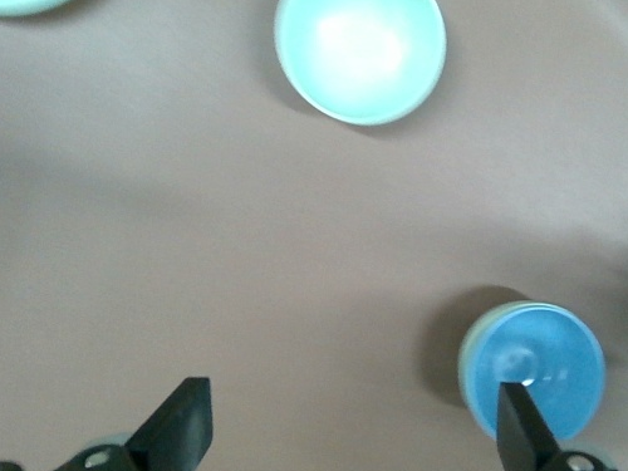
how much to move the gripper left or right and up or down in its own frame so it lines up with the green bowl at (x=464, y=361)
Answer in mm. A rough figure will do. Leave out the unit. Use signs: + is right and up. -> [85, -96]
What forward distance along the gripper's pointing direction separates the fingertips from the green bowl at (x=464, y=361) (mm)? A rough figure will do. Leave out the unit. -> 295
